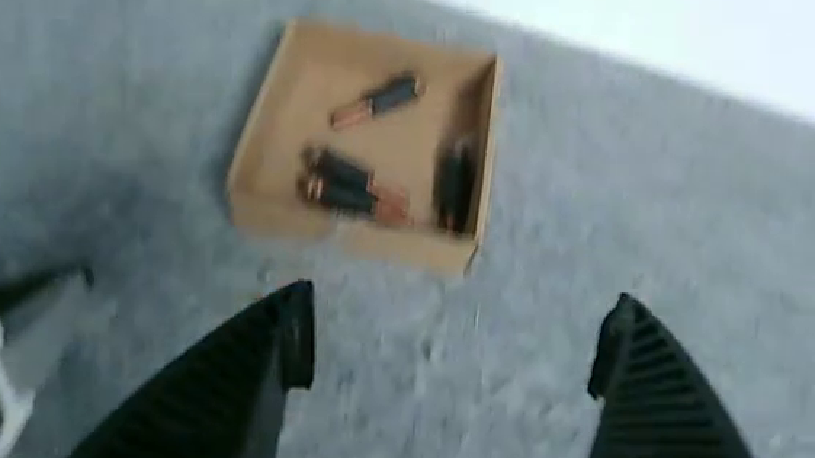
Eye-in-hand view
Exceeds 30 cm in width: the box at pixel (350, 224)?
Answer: No
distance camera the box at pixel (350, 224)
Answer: Along the camera's viewing axis, the box at pixel (350, 224) is 37.6 cm out.
